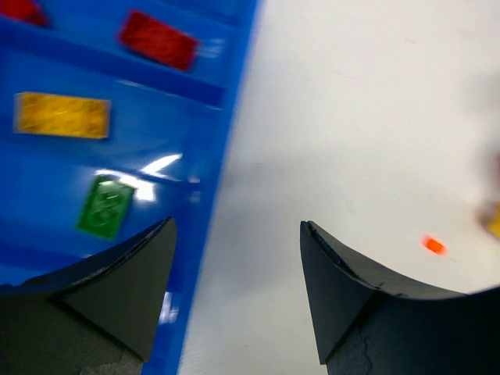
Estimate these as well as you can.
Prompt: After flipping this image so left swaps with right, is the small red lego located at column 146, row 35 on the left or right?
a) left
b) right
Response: b

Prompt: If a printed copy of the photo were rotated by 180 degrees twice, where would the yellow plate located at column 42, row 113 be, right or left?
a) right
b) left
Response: b

